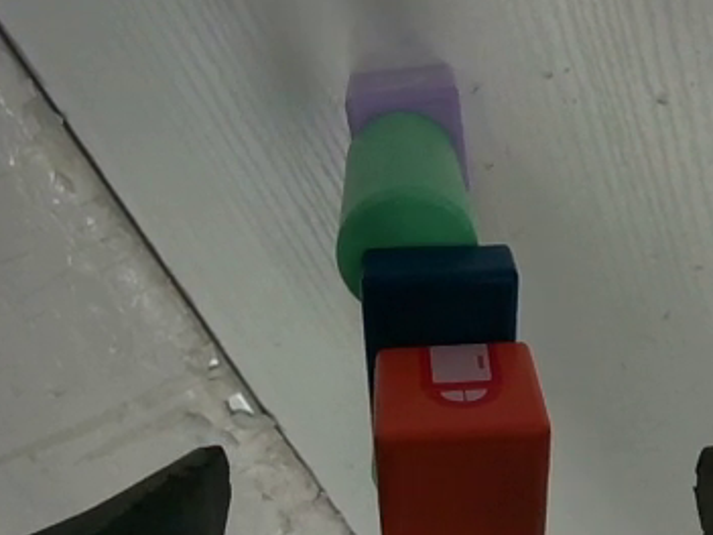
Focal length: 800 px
excess range of point 98,326 relative to point 569,11	42 mm
camera range to point 492,226	255 mm
range point 492,226 to point 484,415	129 mm
point 96,47 camera distance	236 mm
point 98,326 to point 96,47 straight line	85 mm
distance camera to point 19,452	292 mm
